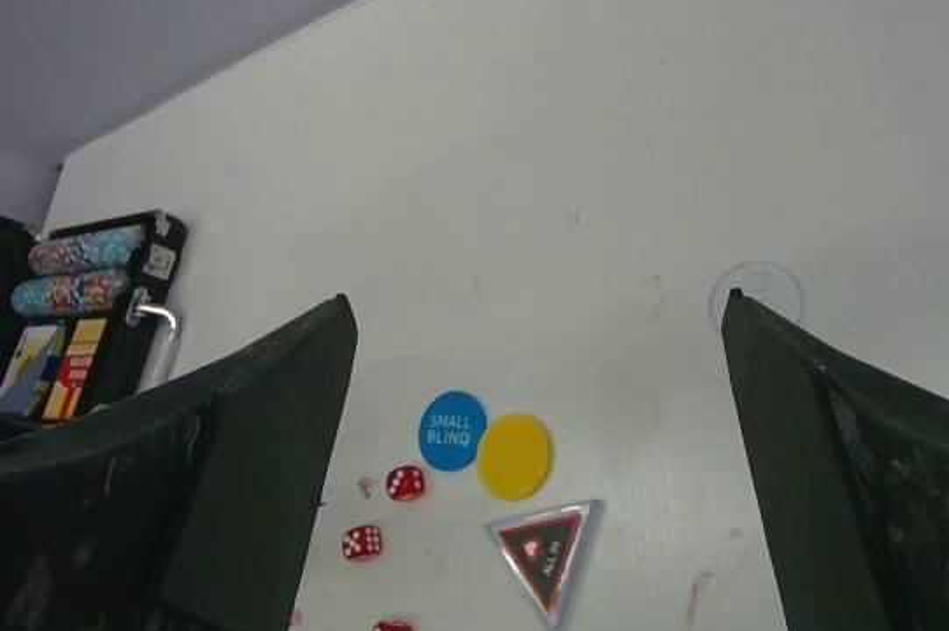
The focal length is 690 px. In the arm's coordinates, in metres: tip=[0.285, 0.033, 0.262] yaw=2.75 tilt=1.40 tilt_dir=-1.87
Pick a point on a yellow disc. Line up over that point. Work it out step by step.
Yellow disc: pixel (513, 460)
Going straight down, the gripper lands at: (785, 472)
Error right in the image: about -0.157 m
Error up in the image: about 0.019 m
Image right, in the arm's axes = (cos(yaw), sin(yaw)) = (cos(2.75), sin(2.75)) = (-0.924, 0.382)
Image up, in the arm's axes = (-sin(yaw), cos(yaw)) = (-0.382, -0.924)
Move = error right * image right + error up * image up = -0.157 * (-0.924, 0.382) + 0.019 * (-0.382, -0.924) = (0.138, -0.078) m
Target = tip + move = (0.285, 0.033) + (0.138, -0.078) = (0.423, -0.045) m
Length of the move = sqrt(0.138^2 + (-0.078)^2) = 0.159 m
Lined up to begin with (within 0.02 m)? 0.159 >= 0.02, so no
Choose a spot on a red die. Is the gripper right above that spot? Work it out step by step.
Red die: pixel (404, 481)
Going straight down, the gripper lands at: (785, 472)
Error right in the image: about -0.235 m
Error up in the image: about 0.012 m
Image right, in the arm's axes = (cos(yaw), sin(yaw)) = (cos(2.75), sin(2.75)) = (-0.924, 0.382)
Image up, in the arm's axes = (-sin(yaw), cos(yaw)) = (-0.382, -0.924)
Move = error right * image right + error up * image up = -0.235 * (-0.924, 0.382) + 0.012 * (-0.382, -0.924) = (0.213, -0.101) m
Target = tip + move = (0.285, 0.033) + (0.213, -0.101) = (0.498, -0.068) m
Length of the move = sqrt(0.213^2 + (-0.101)^2) = 0.236 m
Lined up (within 0.02 m)? 0.236 >= 0.02, so no
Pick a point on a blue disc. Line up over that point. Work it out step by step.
Blue disc: pixel (453, 421)
Going straight down, the gripper lands at: (785, 472)
Error right in the image: about -0.202 m
Error up in the image: about 0.046 m
Image right, in the arm's axes = (cos(yaw), sin(yaw)) = (cos(2.75), sin(2.75)) = (-0.924, 0.382)
Image up, in the arm's axes = (-sin(yaw), cos(yaw)) = (-0.382, -0.924)
Move = error right * image right + error up * image up = -0.202 * (-0.924, 0.382) + 0.046 * (-0.382, -0.924) = (0.169, -0.120) m
Target = tip + move = (0.285, 0.033) + (0.169, -0.120) = (0.454, -0.087) m
Length of the move = sqrt(0.169^2 + (-0.120)^2) = 0.207 m
Lined up to begin with (within 0.02 m)? 0.207 >= 0.02, so no
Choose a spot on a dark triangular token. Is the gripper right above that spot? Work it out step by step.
Dark triangular token: pixel (544, 544)
Going straight down, the gripper lands at: (785, 472)
Error right in the image: about -0.133 m
Error up in the image: about -0.028 m
Image right, in the arm's axes = (cos(yaw), sin(yaw)) = (cos(2.75), sin(2.75)) = (-0.924, 0.382)
Image up, in the arm's axes = (-sin(yaw), cos(yaw)) = (-0.382, -0.924)
Move = error right * image right + error up * image up = -0.133 * (-0.924, 0.382) + (-0.028) * (-0.382, -0.924) = (0.134, -0.025) m
Target = tip + move = (0.285, 0.033) + (0.134, -0.025) = (0.419, 0.008) m
Length of the move = sqrt(0.134^2 + (-0.025)^2) = 0.136 m
Lined up (within 0.02 m)? 0.136 >= 0.02, so no
